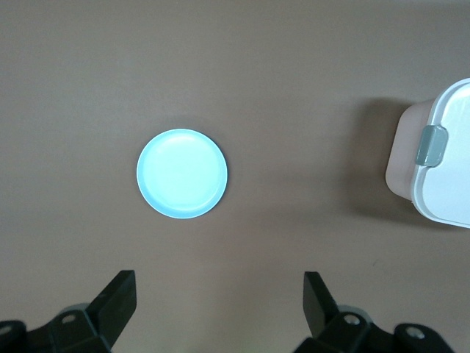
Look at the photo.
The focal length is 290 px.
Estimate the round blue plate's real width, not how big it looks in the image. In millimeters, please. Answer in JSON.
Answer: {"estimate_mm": 189}
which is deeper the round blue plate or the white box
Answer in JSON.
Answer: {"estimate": "round blue plate"}
